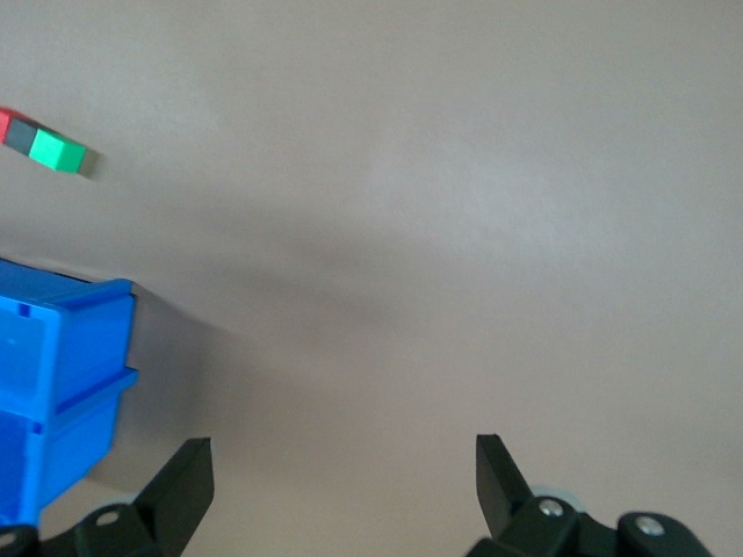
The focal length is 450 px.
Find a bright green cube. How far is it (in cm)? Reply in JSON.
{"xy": [52, 150], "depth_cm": 51.4}
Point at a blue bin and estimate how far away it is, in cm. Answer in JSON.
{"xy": [65, 327], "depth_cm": 42.6}
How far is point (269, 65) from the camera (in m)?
0.51
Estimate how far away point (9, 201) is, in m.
0.57
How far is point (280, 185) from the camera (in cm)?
52.8
